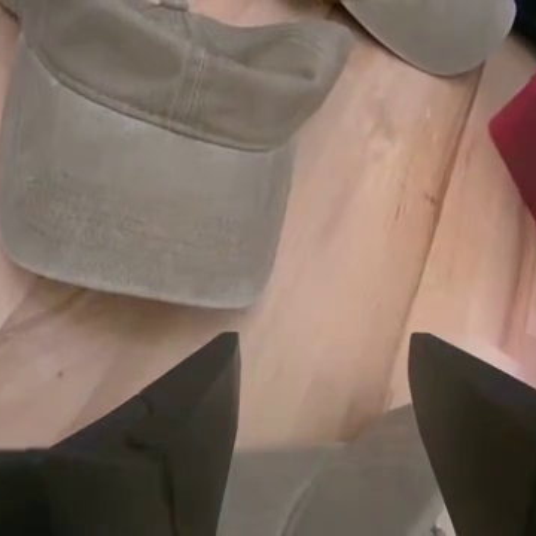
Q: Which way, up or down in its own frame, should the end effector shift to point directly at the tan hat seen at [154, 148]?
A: up
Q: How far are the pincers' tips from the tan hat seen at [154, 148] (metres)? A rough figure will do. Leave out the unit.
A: 0.14
